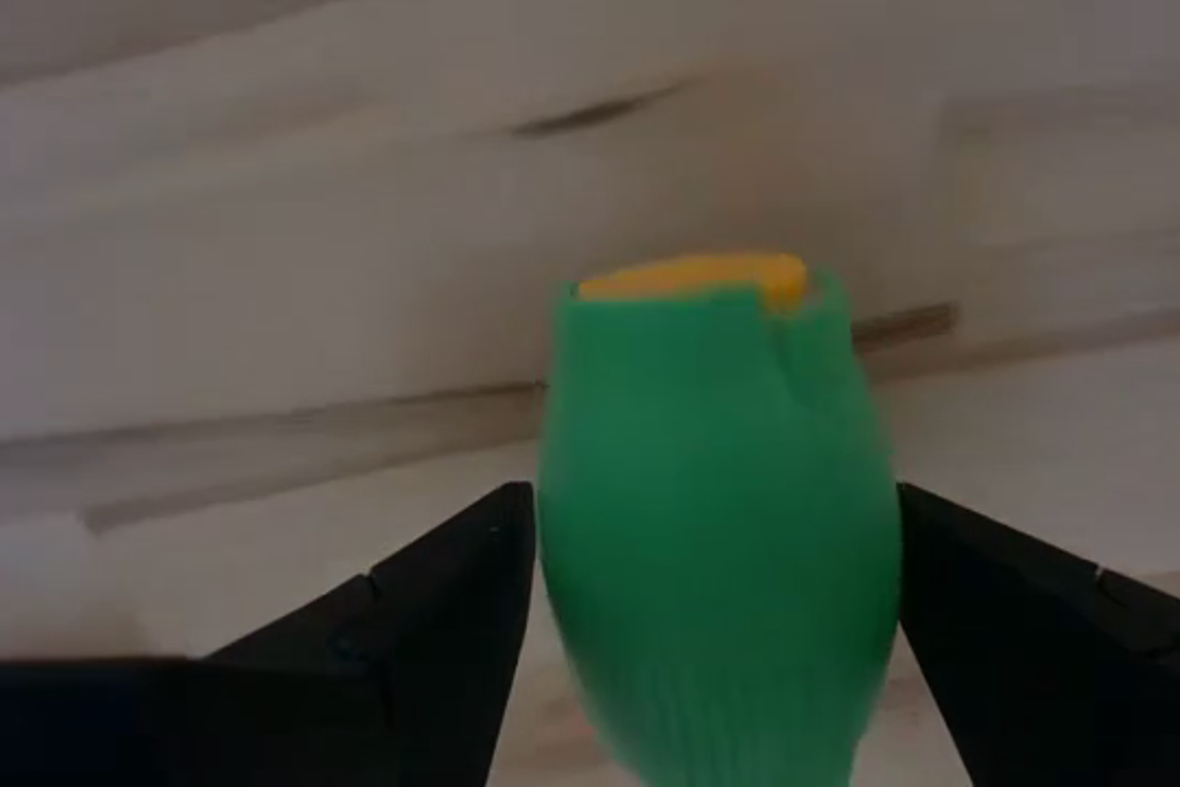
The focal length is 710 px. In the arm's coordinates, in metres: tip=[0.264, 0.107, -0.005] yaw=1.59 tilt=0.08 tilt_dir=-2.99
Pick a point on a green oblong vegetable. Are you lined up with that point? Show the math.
Green oblong vegetable: at (717, 525)
Where the gripper would land: (710, 524)
Offset right in the image ≈ -0.002 m
Offset up in the image ≈ 0.011 m
Image right, in the arm's axes = (cos(yaw), sin(yaw)) = (cos(1.59), sin(1.59)) = (-0.019, 1.000)
Image up, in the arm's axes = (-sin(yaw), cos(yaw)) = (-1.000, -0.019)
Move = offset right × image right + offset up × image up = -0.002 × (-0.019, 1.000) + 0.011 × (-1.000, -0.019) = (-0.011, -0.002) m
Target = tip + move = (0.264, 0.107) + (-0.011, -0.002) = (0.253, 0.105) m
Distance to move = √((-0.011)² + (-0.002)²) = 0.011 m
Lined up (within 0.02 m)? 0.011 < 0.02, so yes
